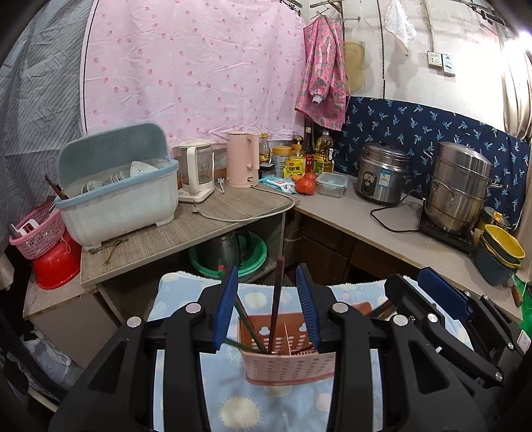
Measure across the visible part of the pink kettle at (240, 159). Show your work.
Real span ≈ 14.4 cm
Edges: (226, 159), (259, 159)
Apparent span = 259 - 226 = 33 px
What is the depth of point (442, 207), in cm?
54.7
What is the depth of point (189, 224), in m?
0.61
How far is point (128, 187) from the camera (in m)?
0.45
